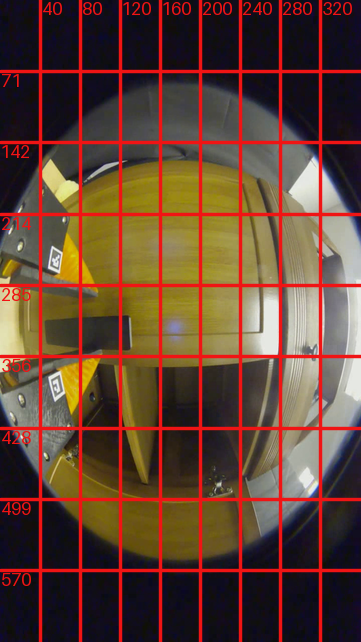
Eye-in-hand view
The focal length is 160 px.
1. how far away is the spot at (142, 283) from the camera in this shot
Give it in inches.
3.6
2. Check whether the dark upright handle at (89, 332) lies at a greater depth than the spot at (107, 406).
No.
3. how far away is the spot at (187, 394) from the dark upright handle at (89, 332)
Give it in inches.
10.6
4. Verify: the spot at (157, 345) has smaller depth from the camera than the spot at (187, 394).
Yes.
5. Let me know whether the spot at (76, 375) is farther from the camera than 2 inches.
Yes.
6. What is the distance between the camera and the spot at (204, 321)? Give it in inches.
3.6
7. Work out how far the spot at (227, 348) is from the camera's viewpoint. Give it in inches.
3.6
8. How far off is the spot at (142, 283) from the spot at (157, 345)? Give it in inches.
1.5
